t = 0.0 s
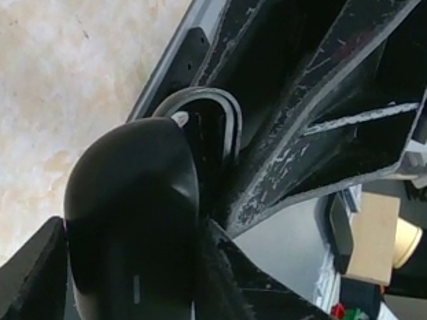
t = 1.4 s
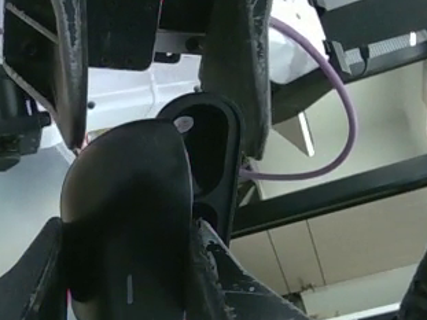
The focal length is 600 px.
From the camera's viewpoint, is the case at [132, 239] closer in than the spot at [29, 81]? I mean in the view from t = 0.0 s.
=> yes
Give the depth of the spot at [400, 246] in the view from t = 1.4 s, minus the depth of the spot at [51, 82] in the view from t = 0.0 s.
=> 161.0 inches
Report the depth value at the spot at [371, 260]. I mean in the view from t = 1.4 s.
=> around 179.0 inches
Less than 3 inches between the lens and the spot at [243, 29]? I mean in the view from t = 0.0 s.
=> no
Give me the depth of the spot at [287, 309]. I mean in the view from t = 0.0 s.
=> around 3.6 inches
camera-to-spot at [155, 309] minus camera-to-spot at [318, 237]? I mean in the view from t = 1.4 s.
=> around -174.4 inches
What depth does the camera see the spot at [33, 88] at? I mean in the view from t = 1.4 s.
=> around 8.0 inches
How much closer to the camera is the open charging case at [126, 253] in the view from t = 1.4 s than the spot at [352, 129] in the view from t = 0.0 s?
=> 2.9 inches
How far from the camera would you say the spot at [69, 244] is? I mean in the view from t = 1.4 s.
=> around 5.0 inches
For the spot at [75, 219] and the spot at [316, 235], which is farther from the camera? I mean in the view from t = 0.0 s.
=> the spot at [316, 235]
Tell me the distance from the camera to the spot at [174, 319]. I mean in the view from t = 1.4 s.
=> around 5.2 inches
